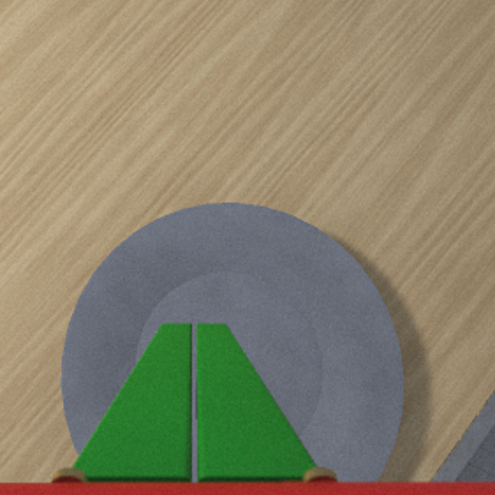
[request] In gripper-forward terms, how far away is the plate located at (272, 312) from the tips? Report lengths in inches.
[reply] About 8.5 in.
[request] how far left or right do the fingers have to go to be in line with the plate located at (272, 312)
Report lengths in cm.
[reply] Right 6.1 cm.
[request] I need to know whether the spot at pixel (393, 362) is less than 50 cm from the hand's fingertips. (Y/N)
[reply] Y.
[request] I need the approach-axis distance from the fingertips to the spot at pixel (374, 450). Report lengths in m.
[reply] About 0.144 m.
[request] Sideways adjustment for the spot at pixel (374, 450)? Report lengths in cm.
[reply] Right 12.3 cm.
